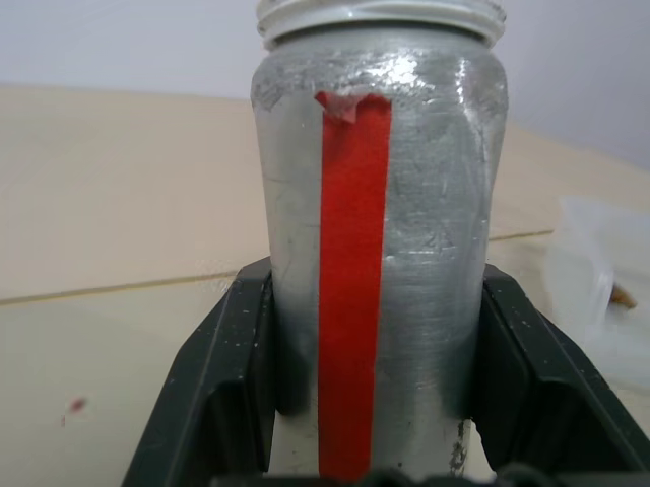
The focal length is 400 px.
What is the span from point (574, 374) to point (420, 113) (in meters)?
0.046

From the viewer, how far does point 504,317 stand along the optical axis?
0.068 metres

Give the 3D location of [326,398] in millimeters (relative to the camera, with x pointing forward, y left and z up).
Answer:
(69, 0, -26)

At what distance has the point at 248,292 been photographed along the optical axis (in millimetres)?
74

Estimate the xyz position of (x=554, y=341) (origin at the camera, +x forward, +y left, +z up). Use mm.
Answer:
(64, -37, -16)

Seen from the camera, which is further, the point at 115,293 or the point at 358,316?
the point at 115,293

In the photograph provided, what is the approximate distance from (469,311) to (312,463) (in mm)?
41

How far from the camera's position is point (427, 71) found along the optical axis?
0.058 m

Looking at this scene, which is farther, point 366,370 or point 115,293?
point 115,293

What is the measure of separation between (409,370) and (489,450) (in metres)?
0.023

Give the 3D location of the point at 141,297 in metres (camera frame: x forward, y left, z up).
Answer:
(0.191, 0.088, -0.025)

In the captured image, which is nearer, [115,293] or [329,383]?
[329,383]

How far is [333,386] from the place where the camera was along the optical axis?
2.66 inches

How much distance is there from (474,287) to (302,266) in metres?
0.030

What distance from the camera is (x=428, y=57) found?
0.190 ft

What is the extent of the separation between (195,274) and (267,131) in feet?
0.539

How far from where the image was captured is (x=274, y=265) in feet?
0.237

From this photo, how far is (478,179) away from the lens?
63 millimetres

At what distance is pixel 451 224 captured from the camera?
0.062 m

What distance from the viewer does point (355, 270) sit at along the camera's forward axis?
0.062 meters
